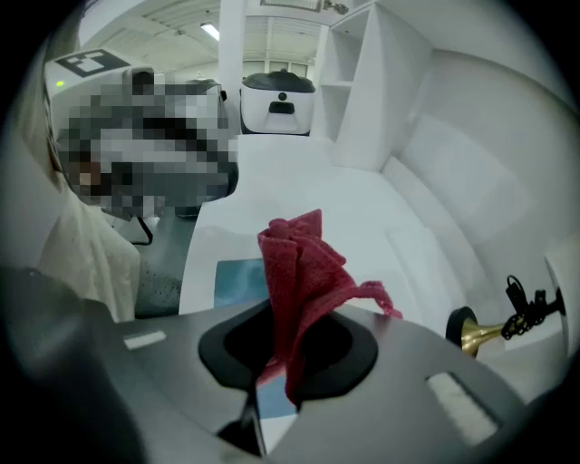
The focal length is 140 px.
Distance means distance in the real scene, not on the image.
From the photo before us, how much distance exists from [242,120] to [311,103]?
0.510m

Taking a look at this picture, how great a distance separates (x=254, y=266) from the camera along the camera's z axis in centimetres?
19.3

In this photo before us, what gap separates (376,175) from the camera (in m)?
0.443

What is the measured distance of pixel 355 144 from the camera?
14.91 inches

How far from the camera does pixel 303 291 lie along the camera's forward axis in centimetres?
8.4

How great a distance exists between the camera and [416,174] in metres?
0.348

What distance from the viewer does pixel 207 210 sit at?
0.823 ft

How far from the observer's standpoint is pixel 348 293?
0.235ft

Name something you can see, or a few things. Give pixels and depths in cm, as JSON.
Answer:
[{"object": "red cloth", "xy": [304, 268], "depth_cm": 9.1}]

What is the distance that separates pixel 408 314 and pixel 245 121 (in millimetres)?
1236

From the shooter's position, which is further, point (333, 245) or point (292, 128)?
point (292, 128)

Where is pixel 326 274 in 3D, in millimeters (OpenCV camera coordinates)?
(23, 31, 88)

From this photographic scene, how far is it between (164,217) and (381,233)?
1718mm

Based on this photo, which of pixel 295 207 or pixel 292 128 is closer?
pixel 295 207

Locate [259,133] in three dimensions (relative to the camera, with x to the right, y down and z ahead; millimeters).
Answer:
(-234, -672, 854)

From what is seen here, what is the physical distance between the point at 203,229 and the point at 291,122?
37.93 inches

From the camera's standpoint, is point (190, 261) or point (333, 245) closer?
point (190, 261)

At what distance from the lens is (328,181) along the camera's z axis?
36.3 cm
